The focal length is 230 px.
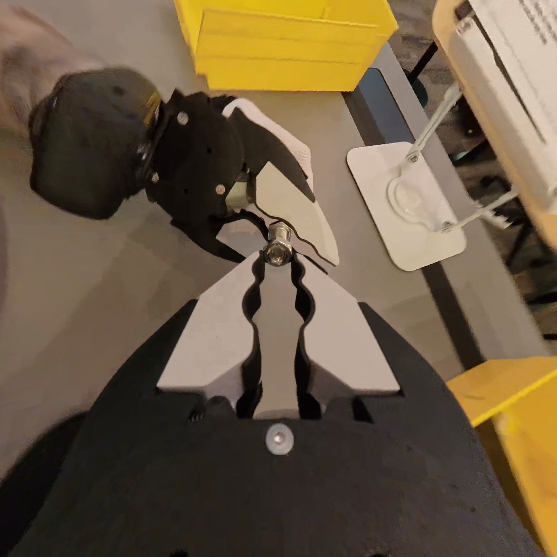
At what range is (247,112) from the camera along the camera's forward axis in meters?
0.156

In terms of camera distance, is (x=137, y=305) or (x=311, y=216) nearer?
(x=311, y=216)

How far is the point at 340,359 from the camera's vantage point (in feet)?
0.235

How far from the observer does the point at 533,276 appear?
1512mm

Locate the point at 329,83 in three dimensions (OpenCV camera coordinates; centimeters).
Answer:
(8.9, -33.8, 40.5)

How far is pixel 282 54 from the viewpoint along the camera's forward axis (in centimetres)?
33.5

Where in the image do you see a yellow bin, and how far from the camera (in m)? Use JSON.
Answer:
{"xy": [280, 45], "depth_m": 0.320}

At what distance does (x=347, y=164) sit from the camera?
0.386 meters

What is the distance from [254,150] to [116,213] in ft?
0.724

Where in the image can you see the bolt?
[278, 232]

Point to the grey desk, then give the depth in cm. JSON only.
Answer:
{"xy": [90, 286], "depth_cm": 25.2}

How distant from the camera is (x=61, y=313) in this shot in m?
0.239

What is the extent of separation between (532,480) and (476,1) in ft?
1.934

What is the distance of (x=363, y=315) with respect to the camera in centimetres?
8.9

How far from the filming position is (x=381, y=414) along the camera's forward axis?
5.8cm

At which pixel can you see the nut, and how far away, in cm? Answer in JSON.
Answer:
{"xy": [277, 253], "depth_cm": 13.9}

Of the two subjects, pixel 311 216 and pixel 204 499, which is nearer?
pixel 204 499

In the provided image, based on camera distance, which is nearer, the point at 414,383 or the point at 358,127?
the point at 414,383

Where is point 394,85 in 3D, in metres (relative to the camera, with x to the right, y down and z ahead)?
(0.236, -0.394, 0.478)

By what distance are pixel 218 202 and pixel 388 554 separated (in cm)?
16.5

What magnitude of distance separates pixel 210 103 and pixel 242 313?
0.131 meters
